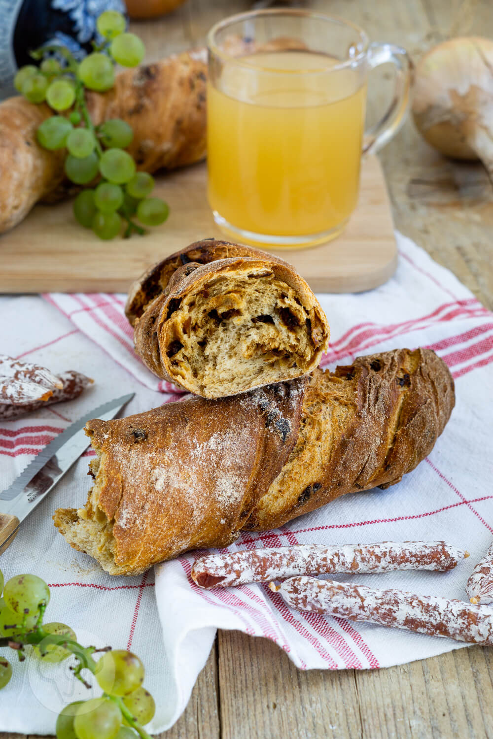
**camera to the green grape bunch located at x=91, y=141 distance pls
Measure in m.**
0.672

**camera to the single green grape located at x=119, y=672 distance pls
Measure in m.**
0.422

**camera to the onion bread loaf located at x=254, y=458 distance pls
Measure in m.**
0.506

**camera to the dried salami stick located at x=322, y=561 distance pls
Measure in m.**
0.493

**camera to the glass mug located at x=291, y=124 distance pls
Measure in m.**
0.631

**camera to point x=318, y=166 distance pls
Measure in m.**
0.651

